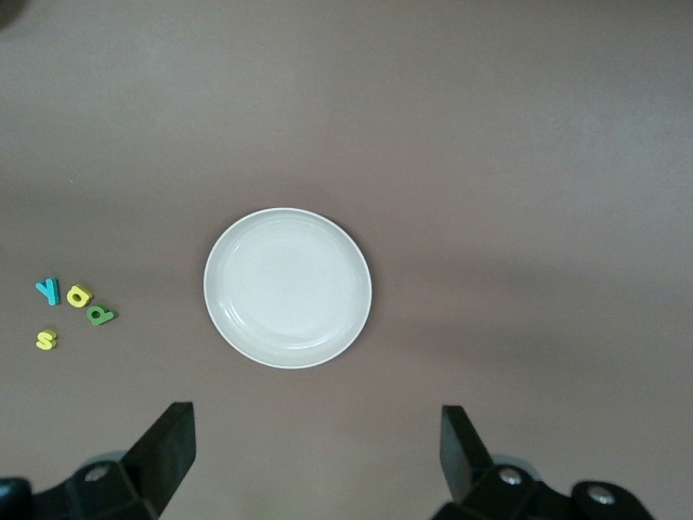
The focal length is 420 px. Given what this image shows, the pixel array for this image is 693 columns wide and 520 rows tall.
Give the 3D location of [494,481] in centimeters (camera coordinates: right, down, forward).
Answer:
(3.6, 5.4, 10.2)

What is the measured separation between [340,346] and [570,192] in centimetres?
32.3

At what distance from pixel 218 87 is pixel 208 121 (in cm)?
3.9

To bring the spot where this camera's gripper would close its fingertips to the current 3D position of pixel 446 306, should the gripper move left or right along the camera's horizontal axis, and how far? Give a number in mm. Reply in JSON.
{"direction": "right", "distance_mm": 131}

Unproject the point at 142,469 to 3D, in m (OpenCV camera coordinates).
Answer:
(-0.056, 0.057, 0.113)

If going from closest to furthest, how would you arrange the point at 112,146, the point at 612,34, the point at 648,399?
the point at 612,34 → the point at 112,146 → the point at 648,399

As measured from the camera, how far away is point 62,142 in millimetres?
485

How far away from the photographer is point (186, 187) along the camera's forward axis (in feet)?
1.62

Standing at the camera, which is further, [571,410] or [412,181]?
[571,410]

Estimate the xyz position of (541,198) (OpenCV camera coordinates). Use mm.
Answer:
(222, -73, 481)

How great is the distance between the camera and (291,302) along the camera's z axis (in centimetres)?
51.8

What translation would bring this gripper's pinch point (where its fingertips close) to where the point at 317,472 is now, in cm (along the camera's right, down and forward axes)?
(-3.3, 23.4, 41.7)

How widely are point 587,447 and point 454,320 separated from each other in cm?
25.9

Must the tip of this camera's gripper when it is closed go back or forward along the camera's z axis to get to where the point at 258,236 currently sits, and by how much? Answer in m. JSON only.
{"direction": "forward", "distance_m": 0.333}

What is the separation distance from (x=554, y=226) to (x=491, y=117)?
14.8cm

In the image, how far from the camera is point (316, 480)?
1.914ft

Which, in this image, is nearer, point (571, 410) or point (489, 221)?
point (489, 221)

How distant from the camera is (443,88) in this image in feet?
1.50

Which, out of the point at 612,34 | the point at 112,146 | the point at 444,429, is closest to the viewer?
the point at 444,429

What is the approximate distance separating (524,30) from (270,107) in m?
0.28

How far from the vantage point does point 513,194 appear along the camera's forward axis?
0.48 metres

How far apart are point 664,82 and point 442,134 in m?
0.24

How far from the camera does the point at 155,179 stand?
0.49 metres

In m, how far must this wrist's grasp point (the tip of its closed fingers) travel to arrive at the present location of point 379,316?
0.36

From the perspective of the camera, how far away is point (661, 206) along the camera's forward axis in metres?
0.48

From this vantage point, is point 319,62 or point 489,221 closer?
point 319,62

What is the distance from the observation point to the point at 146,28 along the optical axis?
453 mm
